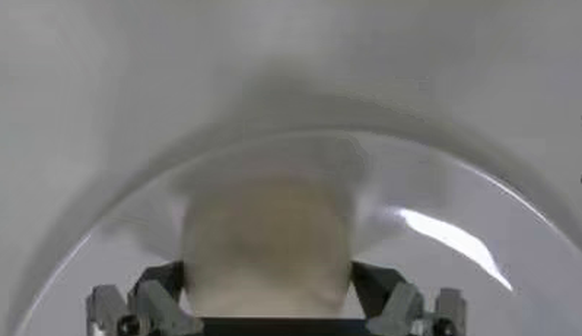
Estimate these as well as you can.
what is distance of the spot at pixel (22, 327) to the camera Answer: Looking through the camera, the spot at pixel (22, 327) is about 209 millimeters away.
What's the camera depth reading for the plate at (506, 284)? Answer: In camera coordinates, the plate at (506, 284) has a depth of 256 millimeters.
I need to know if the spot at pixel (244, 102) is closer than 200 millimeters to the camera. Return a boolean. Answer: false
